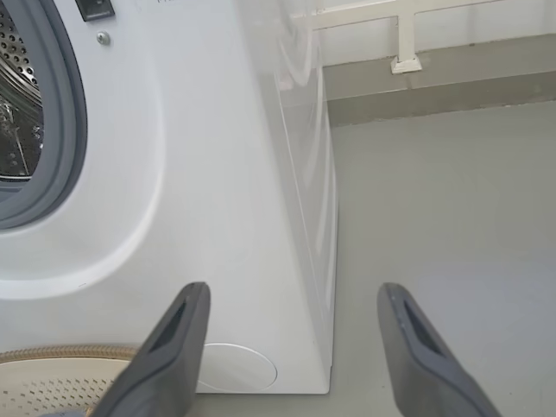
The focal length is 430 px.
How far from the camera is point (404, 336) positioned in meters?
0.086

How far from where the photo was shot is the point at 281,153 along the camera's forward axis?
0.315 m

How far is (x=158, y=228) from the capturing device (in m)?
0.353

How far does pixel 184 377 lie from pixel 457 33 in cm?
121.0

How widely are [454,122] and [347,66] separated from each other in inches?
12.42

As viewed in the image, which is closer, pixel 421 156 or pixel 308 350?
pixel 308 350

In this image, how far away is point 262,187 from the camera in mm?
315

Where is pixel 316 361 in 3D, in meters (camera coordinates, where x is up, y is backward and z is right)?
(-0.161, -0.440, 0.040)

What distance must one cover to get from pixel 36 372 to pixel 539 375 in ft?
1.898

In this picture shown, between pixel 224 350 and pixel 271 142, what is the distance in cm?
25.4

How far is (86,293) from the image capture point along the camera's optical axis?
0.420m

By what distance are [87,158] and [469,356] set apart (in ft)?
1.540

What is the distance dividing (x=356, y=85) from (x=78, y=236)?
0.810 metres

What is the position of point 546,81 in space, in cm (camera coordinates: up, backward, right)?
(27.8, -93.8, 58.9)

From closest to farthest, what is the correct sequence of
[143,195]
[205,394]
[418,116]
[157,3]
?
[157,3], [143,195], [205,394], [418,116]

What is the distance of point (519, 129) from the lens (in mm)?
888

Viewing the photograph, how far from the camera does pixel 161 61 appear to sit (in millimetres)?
267

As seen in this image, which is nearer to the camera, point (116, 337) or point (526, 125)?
point (116, 337)

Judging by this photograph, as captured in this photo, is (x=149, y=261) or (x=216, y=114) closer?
(x=216, y=114)

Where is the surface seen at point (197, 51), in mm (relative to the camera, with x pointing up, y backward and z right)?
(94, -260, -48)

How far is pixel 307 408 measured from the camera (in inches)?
19.42

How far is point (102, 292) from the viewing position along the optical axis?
0.415 m

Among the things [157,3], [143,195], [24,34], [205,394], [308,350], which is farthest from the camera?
[205,394]
